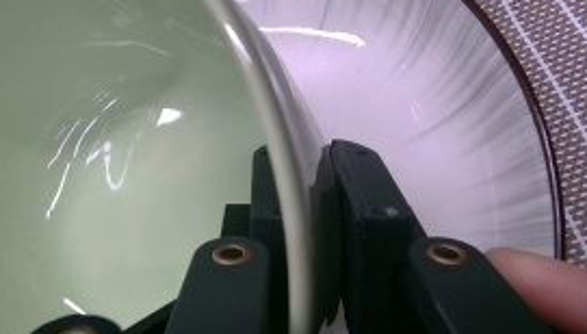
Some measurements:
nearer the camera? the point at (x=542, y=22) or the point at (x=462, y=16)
The point at (x=462, y=16) is closest.
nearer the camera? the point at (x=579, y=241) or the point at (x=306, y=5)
The point at (x=579, y=241) is closest.
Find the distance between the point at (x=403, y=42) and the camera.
Its depth is about 130 millimeters.
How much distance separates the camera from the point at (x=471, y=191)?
116 millimeters from the camera.
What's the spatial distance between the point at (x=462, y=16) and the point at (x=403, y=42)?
Roughly 20 millimeters in a straight line.
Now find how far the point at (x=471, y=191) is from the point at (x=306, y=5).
They're about 74 millimeters apart.
